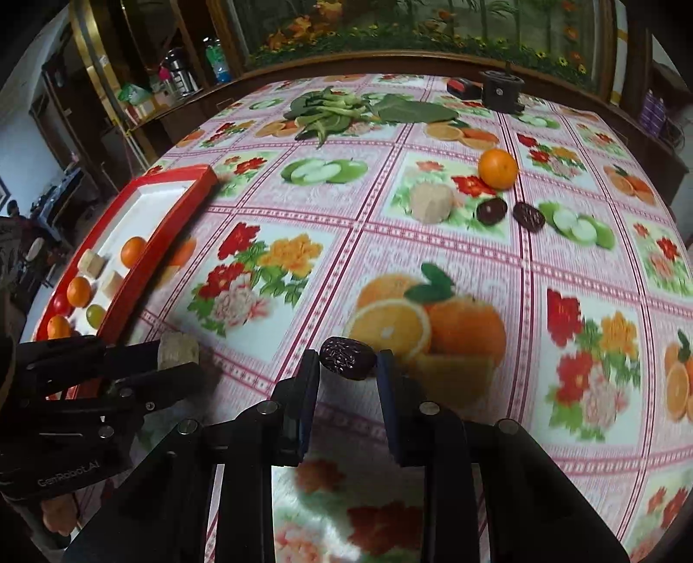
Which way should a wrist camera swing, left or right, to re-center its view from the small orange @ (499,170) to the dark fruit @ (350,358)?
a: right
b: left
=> b: left
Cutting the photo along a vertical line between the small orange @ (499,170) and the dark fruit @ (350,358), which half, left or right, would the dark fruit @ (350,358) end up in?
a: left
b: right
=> a: left
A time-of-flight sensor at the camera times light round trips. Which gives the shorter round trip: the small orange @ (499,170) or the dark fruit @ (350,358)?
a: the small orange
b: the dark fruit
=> b: the dark fruit
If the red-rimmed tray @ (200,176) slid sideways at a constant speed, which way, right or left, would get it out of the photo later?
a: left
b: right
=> b: right
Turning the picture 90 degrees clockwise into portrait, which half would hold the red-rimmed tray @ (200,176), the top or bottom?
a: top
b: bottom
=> a: top
